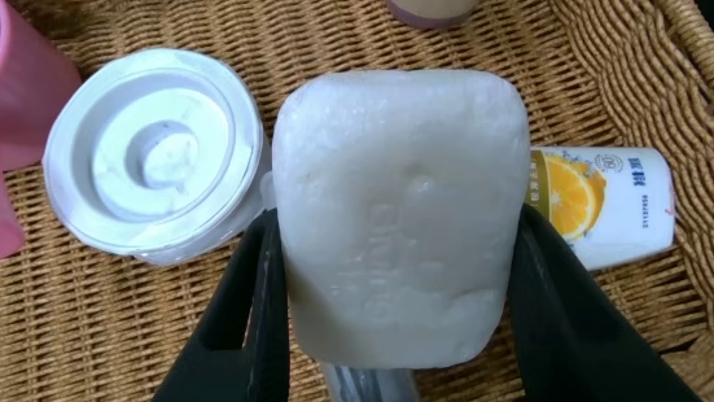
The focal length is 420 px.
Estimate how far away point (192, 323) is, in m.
0.209
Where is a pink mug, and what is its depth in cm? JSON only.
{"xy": [16, 81], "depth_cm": 19.4}
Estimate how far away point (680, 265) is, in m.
0.196
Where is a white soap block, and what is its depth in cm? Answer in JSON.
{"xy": [401, 143], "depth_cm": 9.5}
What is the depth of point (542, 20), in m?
0.237
